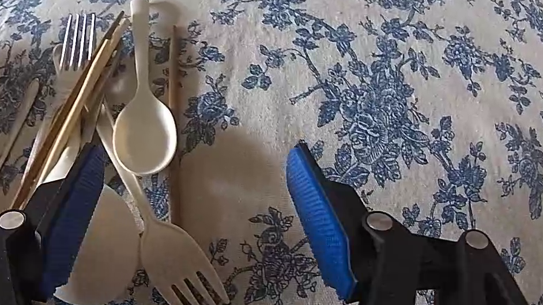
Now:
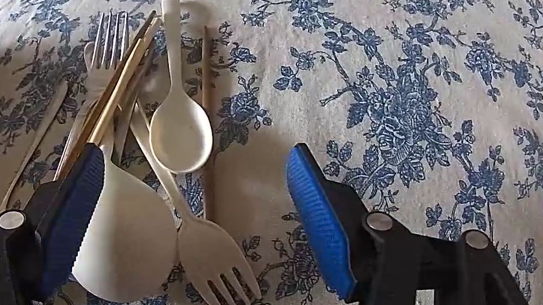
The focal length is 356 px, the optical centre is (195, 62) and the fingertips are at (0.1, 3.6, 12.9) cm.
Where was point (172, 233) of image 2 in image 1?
[134, 237]
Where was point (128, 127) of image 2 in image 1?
[94, 129]
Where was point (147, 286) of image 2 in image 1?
[113, 290]
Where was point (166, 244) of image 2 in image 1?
[129, 248]
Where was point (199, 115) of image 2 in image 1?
[165, 116]
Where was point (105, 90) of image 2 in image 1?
[72, 92]
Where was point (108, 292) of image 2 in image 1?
[73, 296]
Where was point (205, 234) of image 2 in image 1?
[169, 237]
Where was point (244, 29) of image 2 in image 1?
[213, 28]
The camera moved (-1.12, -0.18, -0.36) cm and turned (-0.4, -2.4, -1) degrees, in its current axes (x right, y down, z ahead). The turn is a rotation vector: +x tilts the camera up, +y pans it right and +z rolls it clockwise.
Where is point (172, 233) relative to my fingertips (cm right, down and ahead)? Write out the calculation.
Same point in image 1: (134, 237)
Lens distortion: too large to triangulate
Depth ~ 13.5 cm
Right of the camera ~ -1.0 cm
Down from the camera ~ 7.1 cm
From the fingertips = (right, down, depth) - fingertips = (-1.0, 7.1, 13.5) - (0.1, 3.6, 12.9) = (-1.1, 3.5, 0.6) cm
Would the fingertips close on that exact spot? no
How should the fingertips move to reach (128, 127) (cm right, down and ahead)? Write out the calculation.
Same point in image 1: (94, 129)
Lens distortion: too large to triangulate
Depth ~ 20.2 cm
Right of the camera = (x - centre x) * depth / focal length = (128 - 195) * 20.2 / 356 = -3.8 cm
Down from the camera = (y - centre y) * depth / focal length = (127 - 62) * 20.2 / 356 = 3.7 cm
From the fingertips = (right, down, depth) - fingertips = (-3.8, 3.7, 20.2) - (0.1, 3.6, 12.9) = (-3.9, 0.1, 7.3) cm
Would the fingertips close on that exact spot? no
